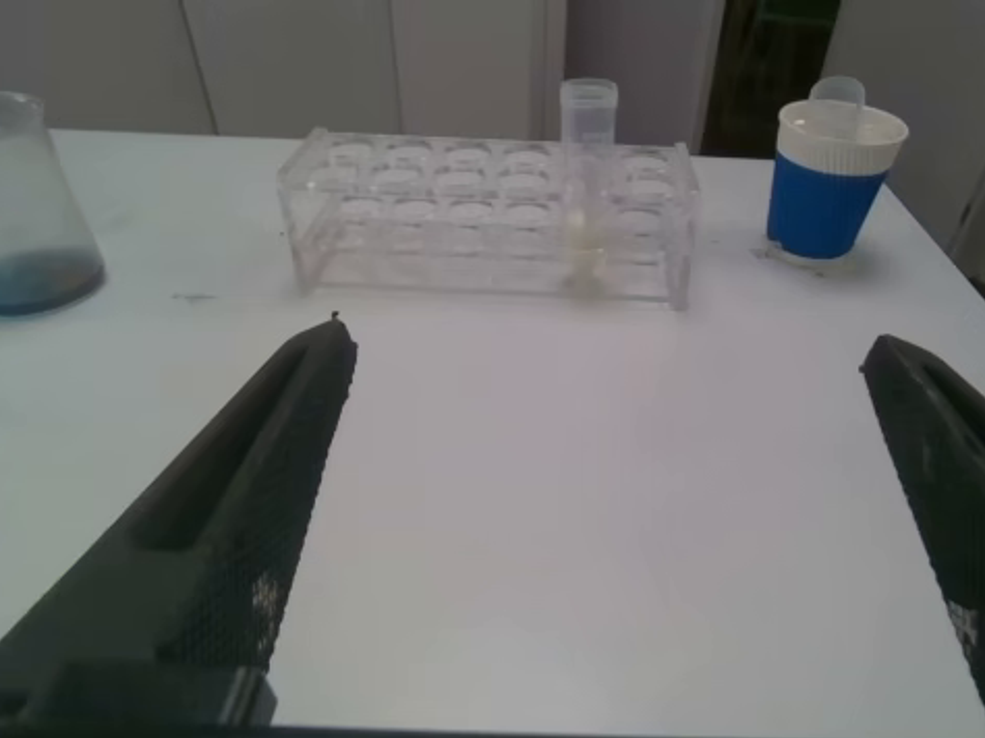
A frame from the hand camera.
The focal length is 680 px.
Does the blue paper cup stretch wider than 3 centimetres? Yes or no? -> yes
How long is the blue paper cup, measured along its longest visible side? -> approximately 9.8 centimetres
